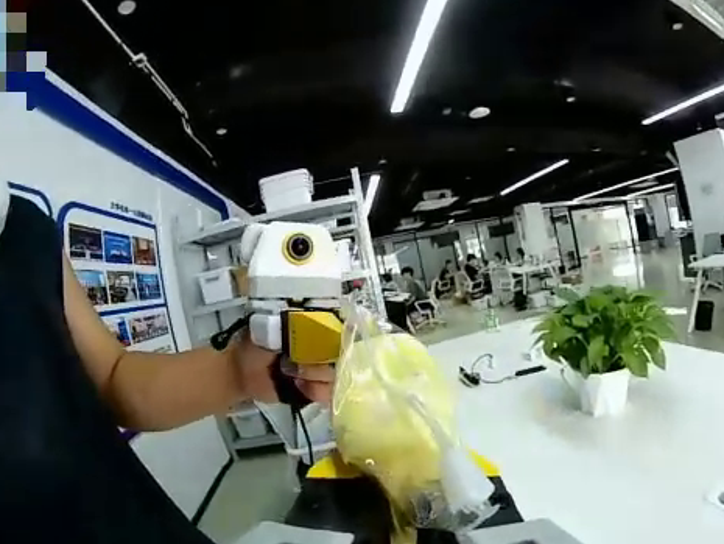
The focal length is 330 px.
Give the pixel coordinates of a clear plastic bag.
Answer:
(391, 423)

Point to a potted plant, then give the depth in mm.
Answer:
(603, 342), 558 mm

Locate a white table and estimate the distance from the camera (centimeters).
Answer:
(653, 462), 34.9 centimeters

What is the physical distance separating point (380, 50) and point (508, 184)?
3913 mm

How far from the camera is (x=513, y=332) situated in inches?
61.96

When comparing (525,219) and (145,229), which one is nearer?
(145,229)

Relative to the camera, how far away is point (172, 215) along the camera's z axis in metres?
2.38

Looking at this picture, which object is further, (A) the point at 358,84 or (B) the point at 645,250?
(B) the point at 645,250

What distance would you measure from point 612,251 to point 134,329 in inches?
257.38

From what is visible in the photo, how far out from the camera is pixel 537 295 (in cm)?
504.3

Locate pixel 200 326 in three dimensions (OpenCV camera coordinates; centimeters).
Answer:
(-133.9, 41.4, 243.6)

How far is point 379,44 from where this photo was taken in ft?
6.54

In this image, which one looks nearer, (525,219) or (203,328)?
(203,328)

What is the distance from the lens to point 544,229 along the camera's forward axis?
16.716 ft

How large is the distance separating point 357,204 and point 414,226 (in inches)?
145.19

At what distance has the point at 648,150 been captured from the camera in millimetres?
3728

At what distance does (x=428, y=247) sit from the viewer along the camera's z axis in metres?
5.76

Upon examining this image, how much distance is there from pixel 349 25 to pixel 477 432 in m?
2.35

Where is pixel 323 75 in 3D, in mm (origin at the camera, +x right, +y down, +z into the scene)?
(-360, -1584, 2306)

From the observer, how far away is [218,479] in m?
1.95
